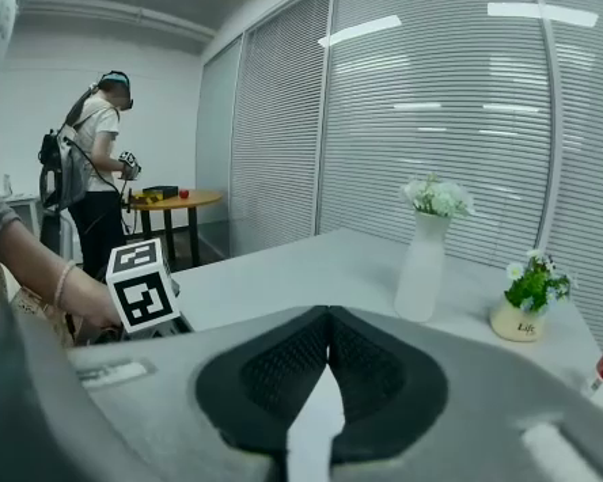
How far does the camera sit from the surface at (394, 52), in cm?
66 cm
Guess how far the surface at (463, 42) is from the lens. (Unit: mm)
440 mm
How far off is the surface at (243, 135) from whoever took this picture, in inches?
65 in
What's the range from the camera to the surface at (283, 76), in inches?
47 in
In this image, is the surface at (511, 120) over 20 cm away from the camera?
Yes
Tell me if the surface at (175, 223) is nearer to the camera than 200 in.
Yes
